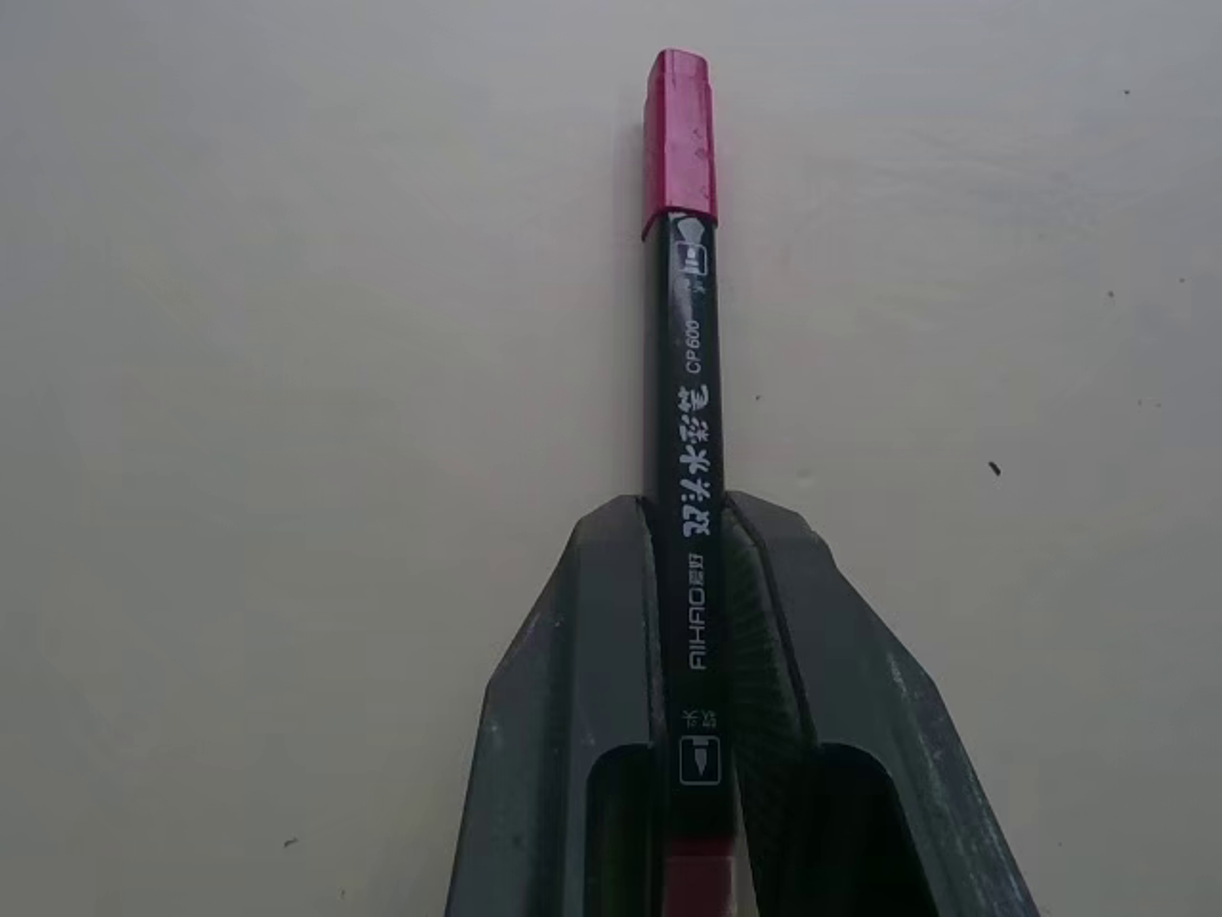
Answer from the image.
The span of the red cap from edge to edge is 0.011 meters.
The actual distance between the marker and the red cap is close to 0.051 meters.
